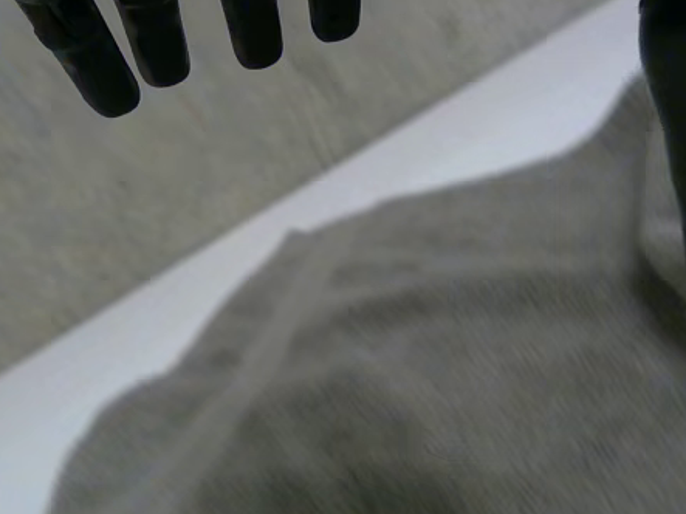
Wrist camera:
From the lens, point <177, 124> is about 617 mm away.
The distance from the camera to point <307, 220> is 595 mm.
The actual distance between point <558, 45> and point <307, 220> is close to 397 mm.
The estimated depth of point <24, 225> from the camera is 577 mm.
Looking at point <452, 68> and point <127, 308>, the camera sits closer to point <127, 308>.
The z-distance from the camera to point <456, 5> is 725 mm.
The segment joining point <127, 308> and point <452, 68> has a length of 468 mm.
